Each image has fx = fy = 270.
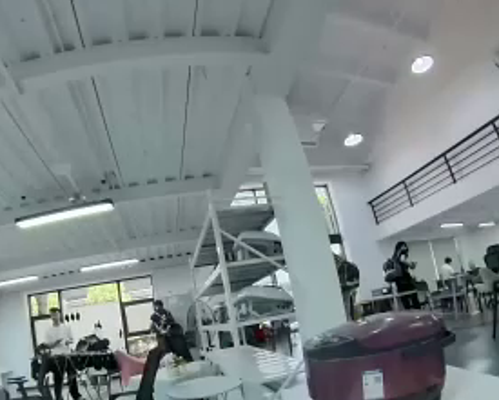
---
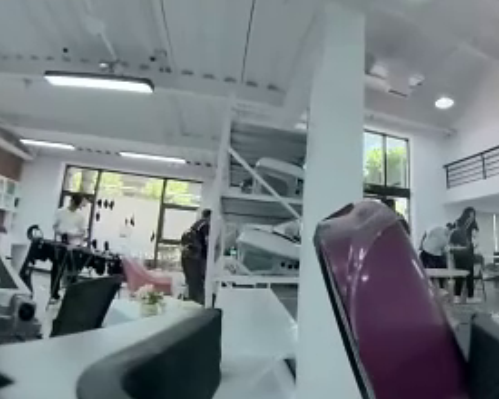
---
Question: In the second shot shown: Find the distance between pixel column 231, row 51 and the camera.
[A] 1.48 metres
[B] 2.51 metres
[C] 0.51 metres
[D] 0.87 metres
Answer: [B]

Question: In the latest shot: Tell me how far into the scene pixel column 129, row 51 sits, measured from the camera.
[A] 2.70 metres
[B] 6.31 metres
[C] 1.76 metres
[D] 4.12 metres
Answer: [A]

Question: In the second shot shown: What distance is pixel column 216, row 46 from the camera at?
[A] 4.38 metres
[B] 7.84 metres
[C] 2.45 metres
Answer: [C]

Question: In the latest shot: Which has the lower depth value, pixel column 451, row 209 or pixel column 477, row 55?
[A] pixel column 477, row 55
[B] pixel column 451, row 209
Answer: [A]

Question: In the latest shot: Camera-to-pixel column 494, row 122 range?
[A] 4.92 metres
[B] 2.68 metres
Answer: [A]

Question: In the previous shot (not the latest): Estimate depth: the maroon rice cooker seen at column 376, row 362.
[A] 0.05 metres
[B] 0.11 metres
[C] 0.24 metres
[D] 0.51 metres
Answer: [D]

